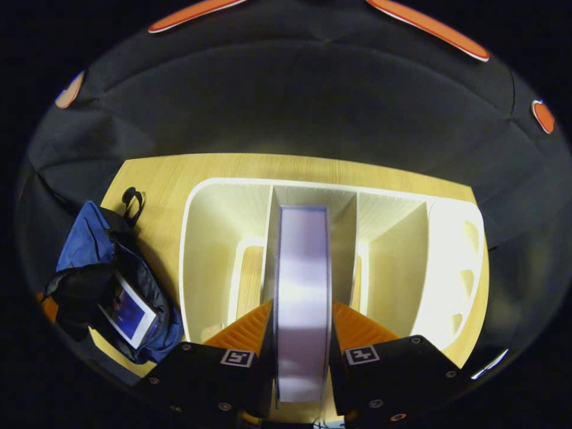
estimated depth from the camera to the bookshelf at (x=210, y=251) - 0.244 metres
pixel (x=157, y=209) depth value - 0.378 metres
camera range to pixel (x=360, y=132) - 0.282 metres
